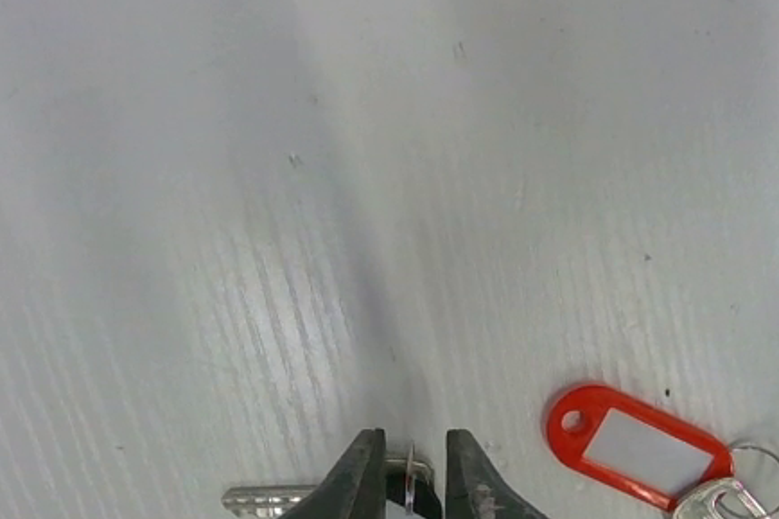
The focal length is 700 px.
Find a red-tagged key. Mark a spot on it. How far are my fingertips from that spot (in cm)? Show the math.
Where the fingertips would meet: at (412, 444), depth ≈ 14.9 cm
Red-tagged key: at (605, 435), depth ≈ 16.8 cm
Ahead = object depth − fingertip depth = 16.8 − 14.9 = 1.9 cm
Right of the fingertips ≈ 4.6 cm
Down from the fingertips ≈ 0.0 cm
Total distance = √(ahead² + right² + down²) = √(1.9² + 4.6² + 0.0²) = 5.0 cm
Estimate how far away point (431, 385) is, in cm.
16.8
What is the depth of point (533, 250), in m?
0.162
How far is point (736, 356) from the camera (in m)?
0.167
